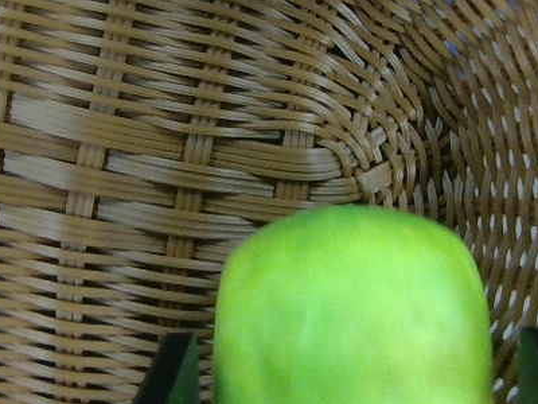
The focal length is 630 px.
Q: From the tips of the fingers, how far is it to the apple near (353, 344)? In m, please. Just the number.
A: 0.019
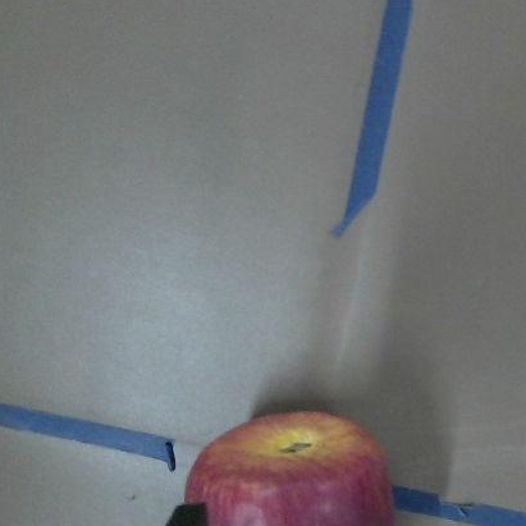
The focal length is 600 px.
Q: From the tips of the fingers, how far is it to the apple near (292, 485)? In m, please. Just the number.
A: 0.041
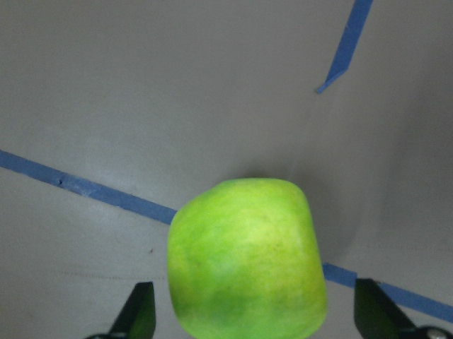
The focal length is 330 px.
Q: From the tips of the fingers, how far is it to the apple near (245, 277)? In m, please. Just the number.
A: 0.038
